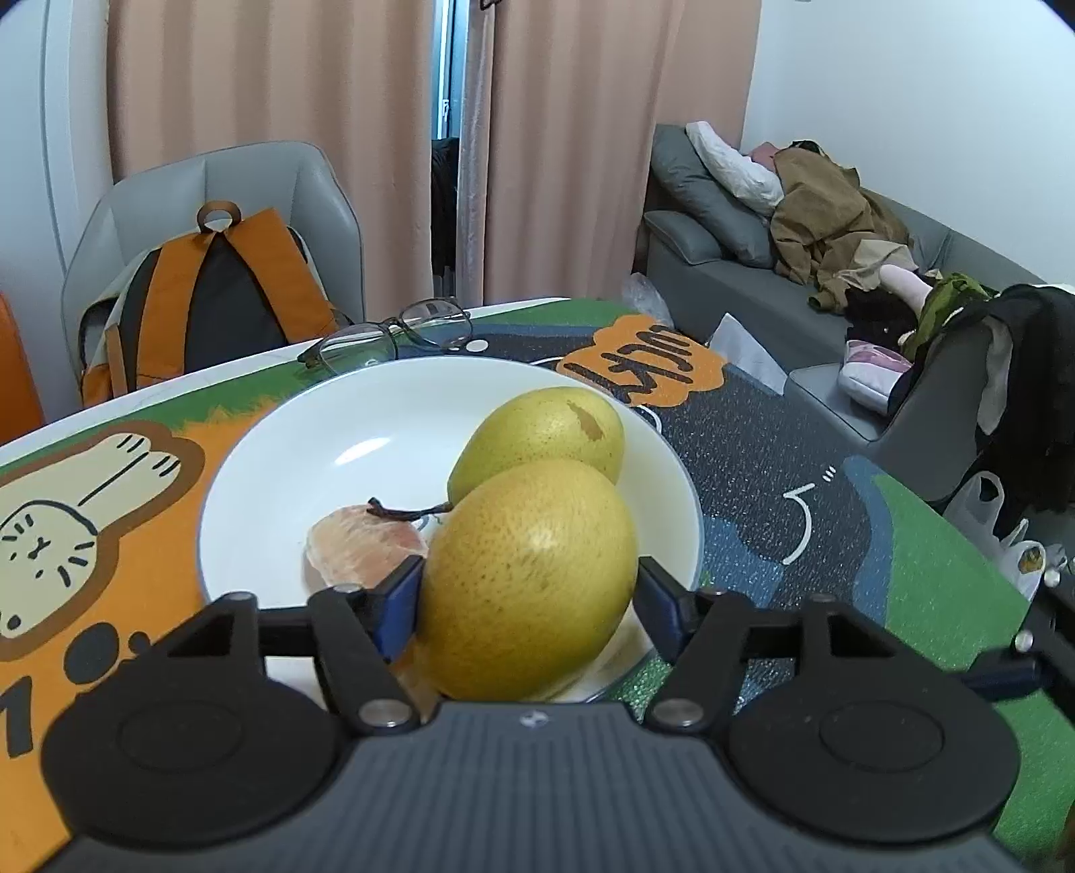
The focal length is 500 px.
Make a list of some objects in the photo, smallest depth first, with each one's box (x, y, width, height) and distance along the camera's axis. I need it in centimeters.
green pear: [414, 459, 224, 241]; 11.2 cm
green pear: [447, 387, 177, 117]; 18.7 cm
white plate: [198, 357, 505, 344]; 25.0 cm
eyeglasses: [298, 298, 175, 77]; 37.2 cm
gray chair: [62, 141, 302, 233]; 49.6 cm
orange and black backpack: [79, 201, 268, 205]; 50.4 cm
gray chair: [785, 323, 205, 178]; 68.2 cm
beige curtain: [483, 0, 201, 303]; 130.7 cm
brown jacket: [771, 148, 140, 164]; 152.3 cm
beige curtain: [657, 0, 104, 146]; 159.9 cm
gray sofa: [644, 200, 397, 172]; 169.9 cm
white plastic bag: [621, 273, 53, 54]; 181.5 cm

